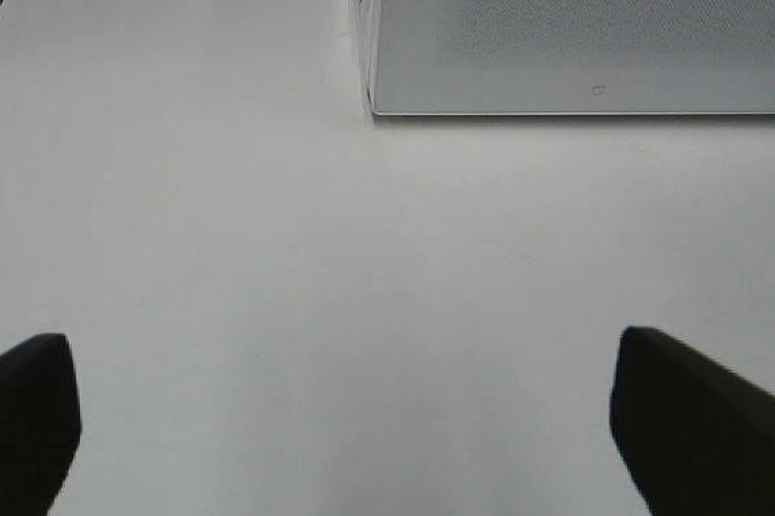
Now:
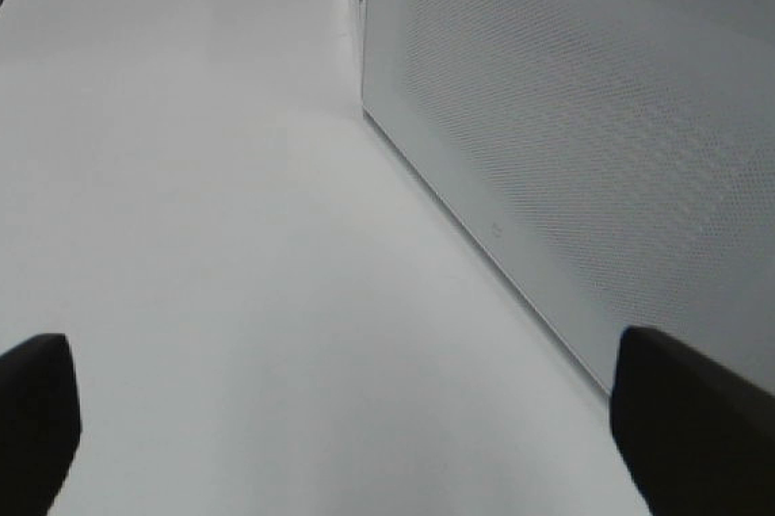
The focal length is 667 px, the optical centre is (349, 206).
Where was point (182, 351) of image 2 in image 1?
[181, 352]
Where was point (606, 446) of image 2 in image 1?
[608, 446]
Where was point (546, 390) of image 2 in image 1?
[545, 391]
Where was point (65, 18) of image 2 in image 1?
[65, 18]
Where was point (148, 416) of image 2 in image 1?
[148, 417]
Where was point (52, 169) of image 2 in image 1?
[51, 170]
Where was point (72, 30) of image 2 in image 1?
[71, 30]
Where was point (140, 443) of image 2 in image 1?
[139, 444]
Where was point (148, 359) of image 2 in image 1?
[147, 360]
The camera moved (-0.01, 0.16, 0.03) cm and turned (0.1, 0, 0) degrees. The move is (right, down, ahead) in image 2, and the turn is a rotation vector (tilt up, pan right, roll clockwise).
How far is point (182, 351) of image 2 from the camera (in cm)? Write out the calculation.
In image 1: (181, 352)
Lens distortion: small
Corrected for the turn = (181, 352) rotated by (-0.1, 0, 0) degrees = (181, 353)
Parallax in y = 353 - 351 = 2 px, too small to triangulate
Depth by eye ≈ 40.9 cm
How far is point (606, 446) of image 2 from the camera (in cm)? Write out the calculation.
In image 1: (608, 446)
Lens distortion: small
Corrected for the turn = (608, 446) rotated by (-0.1, 0, 0) degrees = (608, 447)
Parallax in x = 608 - 606 = 2 px, too small to triangulate
Depth by eye ≈ 37.5 cm
